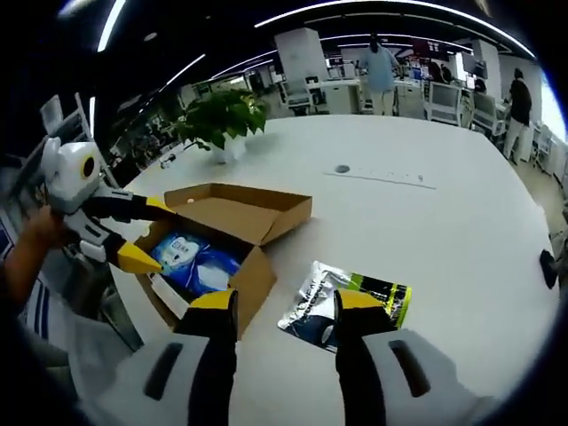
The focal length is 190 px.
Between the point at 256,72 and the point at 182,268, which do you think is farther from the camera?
the point at 256,72

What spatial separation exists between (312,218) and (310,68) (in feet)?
18.097

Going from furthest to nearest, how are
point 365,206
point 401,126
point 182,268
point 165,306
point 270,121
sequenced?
point 270,121
point 401,126
point 365,206
point 182,268
point 165,306

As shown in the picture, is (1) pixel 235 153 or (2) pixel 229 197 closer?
(2) pixel 229 197

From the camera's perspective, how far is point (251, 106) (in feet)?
1.976

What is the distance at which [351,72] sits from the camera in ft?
12.087

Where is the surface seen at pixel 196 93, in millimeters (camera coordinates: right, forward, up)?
(-2932, 4844, 3862)

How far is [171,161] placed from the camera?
1.085 metres

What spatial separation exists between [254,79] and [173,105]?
9.240ft

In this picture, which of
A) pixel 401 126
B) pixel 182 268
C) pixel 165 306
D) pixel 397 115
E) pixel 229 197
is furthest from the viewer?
pixel 397 115

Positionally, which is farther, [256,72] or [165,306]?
[256,72]

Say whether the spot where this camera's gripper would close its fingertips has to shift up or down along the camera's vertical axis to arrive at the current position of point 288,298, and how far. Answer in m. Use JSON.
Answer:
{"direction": "down", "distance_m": 0.076}

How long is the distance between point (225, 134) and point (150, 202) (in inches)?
19.94

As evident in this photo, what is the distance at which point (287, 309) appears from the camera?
0.243 metres

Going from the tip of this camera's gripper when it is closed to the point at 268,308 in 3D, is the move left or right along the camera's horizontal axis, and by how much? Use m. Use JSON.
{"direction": "left", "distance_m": 0.036}

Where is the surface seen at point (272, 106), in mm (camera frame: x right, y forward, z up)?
(-347, 4525, 2784)

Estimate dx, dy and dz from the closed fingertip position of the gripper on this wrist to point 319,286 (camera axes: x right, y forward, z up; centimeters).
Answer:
(4.0, 12.9, -5.7)

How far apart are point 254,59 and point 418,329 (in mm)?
6489

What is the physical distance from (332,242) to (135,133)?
6.993 m

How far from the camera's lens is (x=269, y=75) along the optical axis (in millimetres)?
4670

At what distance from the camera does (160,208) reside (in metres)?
0.209

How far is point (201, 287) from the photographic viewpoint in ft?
0.780

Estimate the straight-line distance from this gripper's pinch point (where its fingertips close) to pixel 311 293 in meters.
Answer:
0.143

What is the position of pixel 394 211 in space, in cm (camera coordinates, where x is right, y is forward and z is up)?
(21.5, 32.3, -0.4)

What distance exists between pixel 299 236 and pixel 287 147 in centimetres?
43.1

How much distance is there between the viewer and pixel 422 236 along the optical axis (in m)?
0.263

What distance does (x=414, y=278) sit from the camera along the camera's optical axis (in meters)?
0.217
